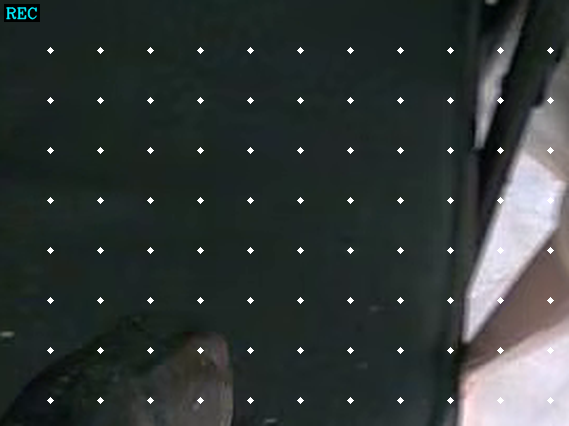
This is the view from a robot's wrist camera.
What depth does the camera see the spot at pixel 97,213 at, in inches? 14.3
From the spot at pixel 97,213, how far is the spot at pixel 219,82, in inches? 3.6
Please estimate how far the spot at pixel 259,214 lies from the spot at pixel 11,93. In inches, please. 4.6
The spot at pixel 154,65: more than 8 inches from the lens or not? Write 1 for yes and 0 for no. 1
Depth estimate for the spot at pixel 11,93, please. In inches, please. 15.5
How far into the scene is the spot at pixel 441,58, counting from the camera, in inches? 18.0
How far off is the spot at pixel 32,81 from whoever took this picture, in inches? 15.7
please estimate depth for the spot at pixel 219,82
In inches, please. 16.4
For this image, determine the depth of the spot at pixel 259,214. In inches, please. 14.8
